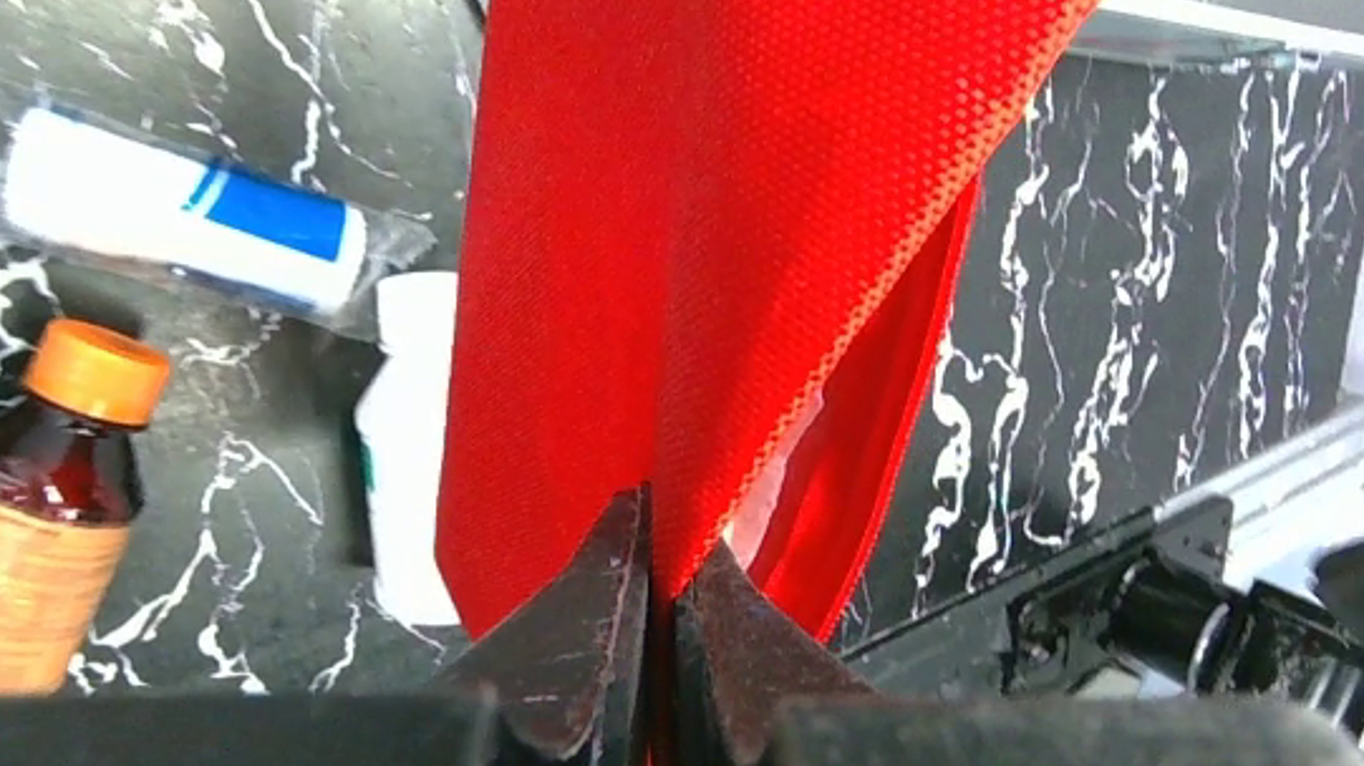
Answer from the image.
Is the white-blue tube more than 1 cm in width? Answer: yes
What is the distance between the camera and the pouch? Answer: ~9.7 cm
